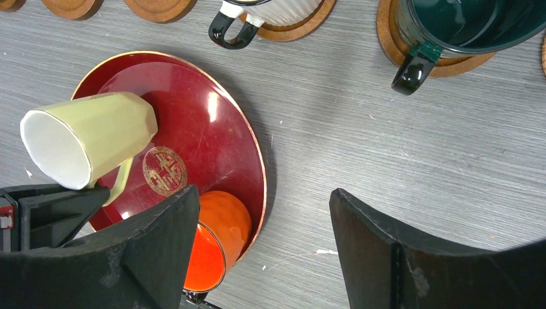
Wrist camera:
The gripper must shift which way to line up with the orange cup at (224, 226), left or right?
left
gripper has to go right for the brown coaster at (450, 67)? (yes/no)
Yes
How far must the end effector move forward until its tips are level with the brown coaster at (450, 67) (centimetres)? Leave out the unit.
13.4
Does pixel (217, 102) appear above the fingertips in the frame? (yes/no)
Yes
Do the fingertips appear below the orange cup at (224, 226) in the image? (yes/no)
No
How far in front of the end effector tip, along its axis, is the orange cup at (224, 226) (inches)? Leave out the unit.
1.9
